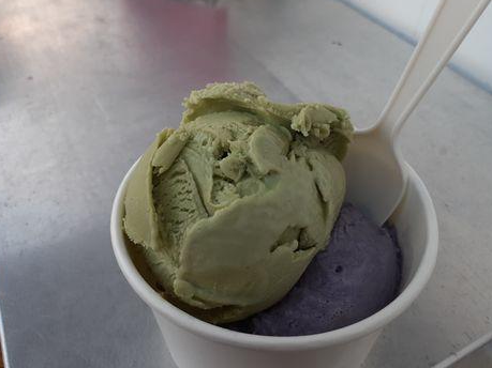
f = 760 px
### The cup rim less wide than 6 inches?
Yes.

### How far is the purple ice cream scoop at <337, 282> from the cup rim at <278, 342>?
Looks like 1.4 inches.

### Give the depth of the cup rim relative to the camera.
The depth is 7.5 inches.

### How wide is the green ice cream scoop at <237, 198>, for grasping purposes?
Approximately 2.6 inches.

### So how far away from us is the green ice cream scoop at <237, 198> in this picture?
Roughly 8.0 inches.

